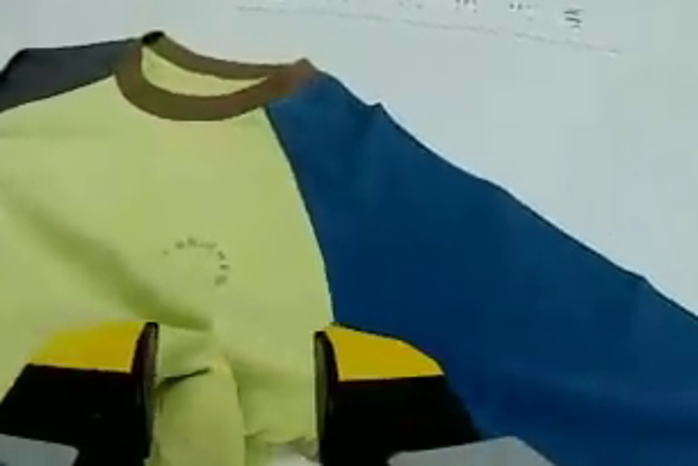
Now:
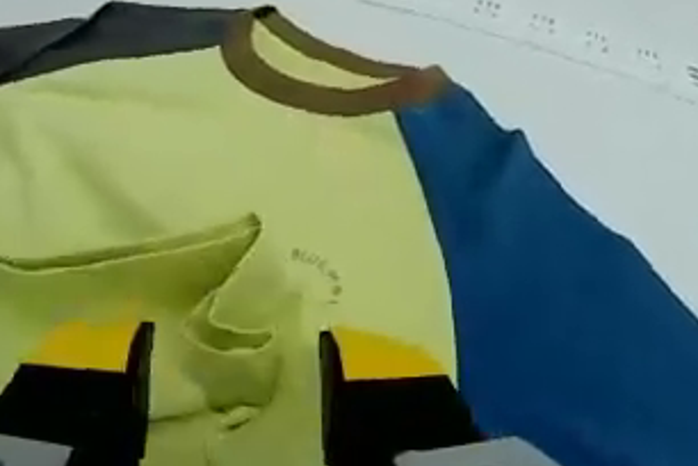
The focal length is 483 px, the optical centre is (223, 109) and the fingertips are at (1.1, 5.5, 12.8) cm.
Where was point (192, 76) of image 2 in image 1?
[95, 106]
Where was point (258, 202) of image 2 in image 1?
[160, 207]
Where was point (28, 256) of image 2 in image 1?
out of view
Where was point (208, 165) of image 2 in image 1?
[113, 181]
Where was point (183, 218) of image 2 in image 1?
[102, 232]
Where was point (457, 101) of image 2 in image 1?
[321, 87]
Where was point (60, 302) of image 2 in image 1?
[17, 324]
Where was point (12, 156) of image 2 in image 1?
out of view
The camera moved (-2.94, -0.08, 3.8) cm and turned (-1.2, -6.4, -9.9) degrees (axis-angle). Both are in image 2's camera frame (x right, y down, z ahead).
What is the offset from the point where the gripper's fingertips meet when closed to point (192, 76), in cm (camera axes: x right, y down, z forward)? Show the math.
Same point in image 1: (95, 106)
Lens distortion: too large to triangulate
Estimated depth ≈ 27.6 cm
Right of the camera = (x − centre x) × depth / focal length = (192 − 223) × 27.6 / 483 = -1.8 cm
Down from the camera = (y − centre y) × depth / focal length = (76 − 109) × 27.6 / 483 = -1.9 cm
From the fingertips = (right, down, depth) − fingertips = (-1.8, -1.9, 27.6) − (1.1, 5.5, 12.8) = (-2.9, -7.4, 14.8) cm
Between the fingers? no
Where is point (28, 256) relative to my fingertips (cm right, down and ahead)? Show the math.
Same point in image 1: out of view, so can't triangulate
Estimated depth ≈ 18.0 cm
Right of the camera ≈ -8.0 cm
Down from the camera ≈ 6.1 cm
From the fingertips = (right, down, depth) − fingertips = (-8.0, 6.1, 18.0) − (1.1, 5.5, 12.8) = (-9.1, 0.6, 5.2) cm
Between the fingers? no
